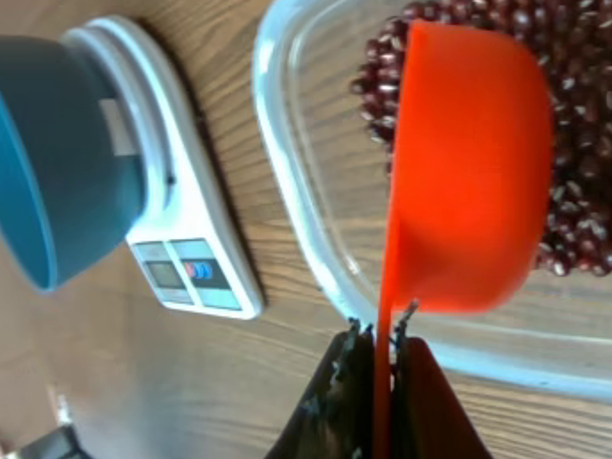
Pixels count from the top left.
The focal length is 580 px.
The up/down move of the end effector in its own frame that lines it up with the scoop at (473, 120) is 3.3 centimetres up.
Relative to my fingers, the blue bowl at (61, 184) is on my left.
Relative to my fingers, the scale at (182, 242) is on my left.
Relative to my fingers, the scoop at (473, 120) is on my right.
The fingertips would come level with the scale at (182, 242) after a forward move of 26.3 centimetres.
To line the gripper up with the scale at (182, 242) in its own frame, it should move 14.7 centimetres left and 14.9 centimetres down.
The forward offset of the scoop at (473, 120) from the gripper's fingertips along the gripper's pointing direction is 2.5 centimetres.
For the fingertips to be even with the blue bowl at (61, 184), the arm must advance 20.1 centimetres.
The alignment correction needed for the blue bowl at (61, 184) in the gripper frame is 18.1 centimetres left and 7.3 centimetres down.
